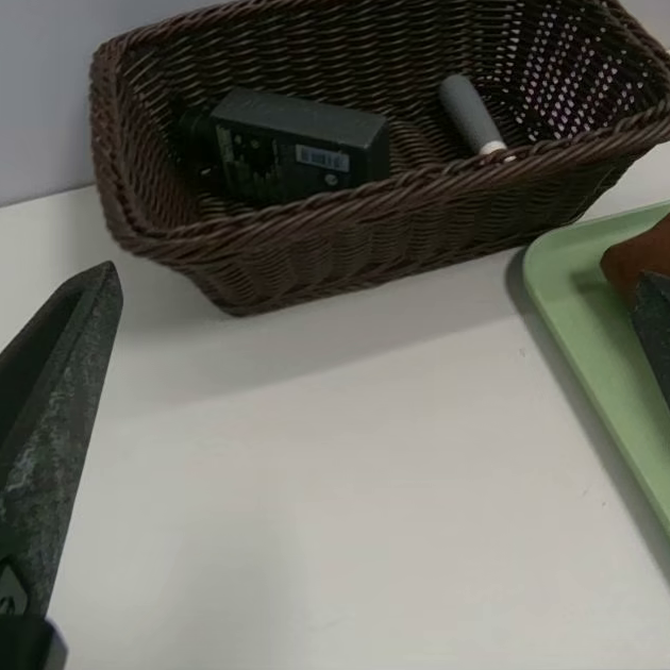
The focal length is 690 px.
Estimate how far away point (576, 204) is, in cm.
36.9
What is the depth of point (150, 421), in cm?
36.2
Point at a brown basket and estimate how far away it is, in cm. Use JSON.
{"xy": [493, 15], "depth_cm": 45.5}
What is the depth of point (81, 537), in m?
0.326
